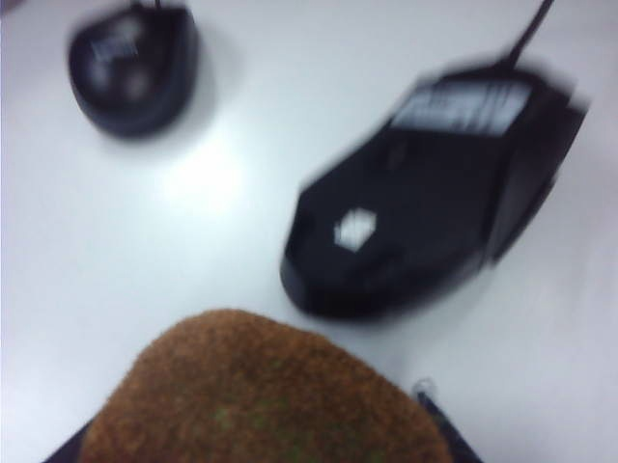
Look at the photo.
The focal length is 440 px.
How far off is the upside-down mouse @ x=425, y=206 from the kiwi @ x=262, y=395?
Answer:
65 millimetres.
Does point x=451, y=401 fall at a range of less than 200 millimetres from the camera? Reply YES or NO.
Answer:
YES.
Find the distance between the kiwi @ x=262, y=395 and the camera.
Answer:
75 millimetres.
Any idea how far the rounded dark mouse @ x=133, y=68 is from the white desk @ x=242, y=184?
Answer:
75 millimetres.
